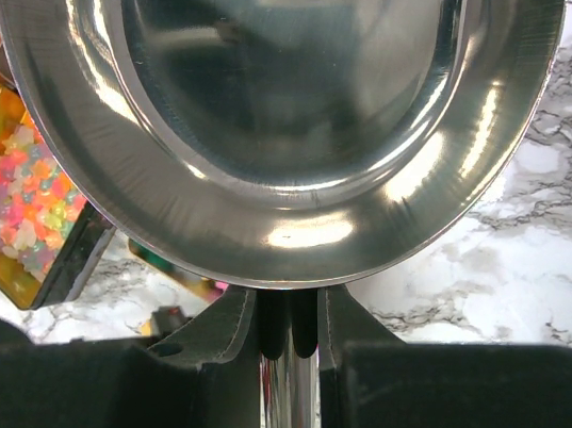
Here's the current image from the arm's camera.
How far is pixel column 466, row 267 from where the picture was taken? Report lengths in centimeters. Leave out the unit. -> 33.3
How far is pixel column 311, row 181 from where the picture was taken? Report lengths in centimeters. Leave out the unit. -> 12.7
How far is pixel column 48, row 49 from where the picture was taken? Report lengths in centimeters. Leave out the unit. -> 10.1
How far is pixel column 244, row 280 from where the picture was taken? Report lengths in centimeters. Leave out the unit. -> 10.7
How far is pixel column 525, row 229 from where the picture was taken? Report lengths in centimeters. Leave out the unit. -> 31.9
